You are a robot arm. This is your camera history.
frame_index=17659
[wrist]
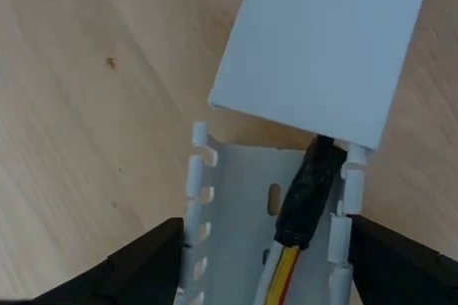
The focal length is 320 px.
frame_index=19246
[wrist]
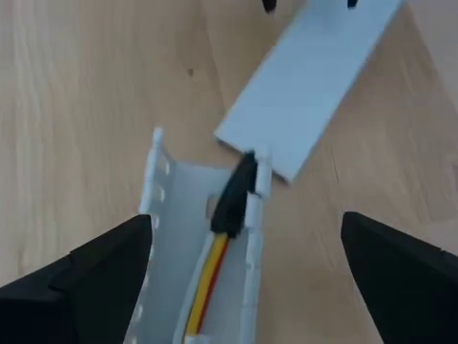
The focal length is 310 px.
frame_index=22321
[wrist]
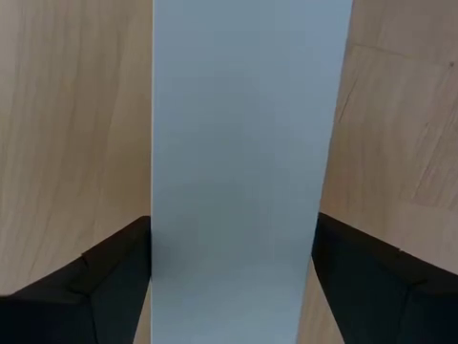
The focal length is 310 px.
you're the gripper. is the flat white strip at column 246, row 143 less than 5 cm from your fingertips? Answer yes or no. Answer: yes
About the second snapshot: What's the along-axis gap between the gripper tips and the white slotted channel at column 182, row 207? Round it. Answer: 6 cm
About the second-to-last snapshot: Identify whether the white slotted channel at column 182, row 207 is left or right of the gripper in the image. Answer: left
